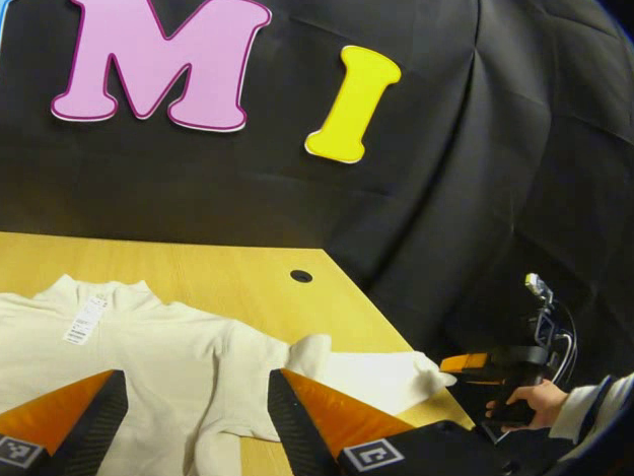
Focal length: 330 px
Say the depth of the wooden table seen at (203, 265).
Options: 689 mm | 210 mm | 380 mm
689 mm
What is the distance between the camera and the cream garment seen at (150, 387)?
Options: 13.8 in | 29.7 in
13.8 in
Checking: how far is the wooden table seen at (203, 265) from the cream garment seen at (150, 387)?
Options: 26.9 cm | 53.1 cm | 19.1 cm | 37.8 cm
37.8 cm
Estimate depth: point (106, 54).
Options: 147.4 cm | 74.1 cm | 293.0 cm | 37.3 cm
37.3 cm
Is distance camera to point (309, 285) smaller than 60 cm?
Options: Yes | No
No
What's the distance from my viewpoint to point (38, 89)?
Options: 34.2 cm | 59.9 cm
34.2 cm
